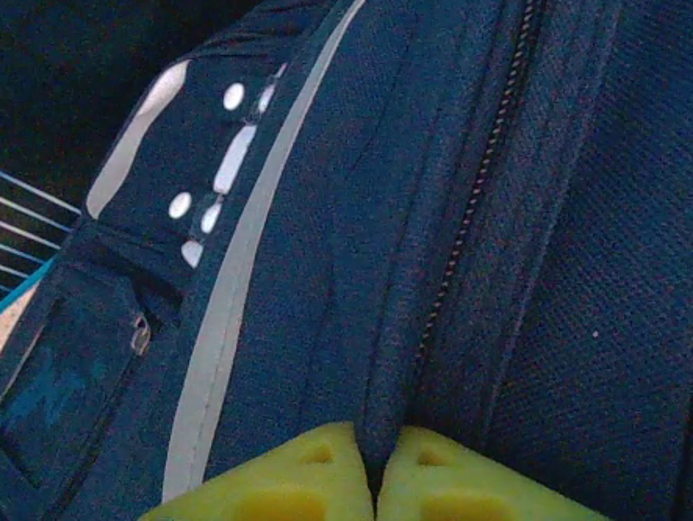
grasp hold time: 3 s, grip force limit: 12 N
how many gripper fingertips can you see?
Two
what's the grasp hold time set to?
3 s
For this image, is the camera closer to the surface at <32, 121> or not, when compared with the surface at <596, 252>? (Y/N)
N
Depth reading at the point at <571, 255>? Answer in a sentence.
Measured from the camera, the point at <571, 255> is 0.092 meters away.
How far does the surface at <531, 307> lie from the point of view of this shot? Answer in a sentence.
The z-distance from the camera to the surface at <531, 307> is 0.091 meters.
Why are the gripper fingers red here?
They aren't red, they're yellow.
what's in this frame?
A close-up of dark navy fabric with a zipper, pale grey trim and a zipped pocket, with two yellow gripper fingers at the bottom edge.
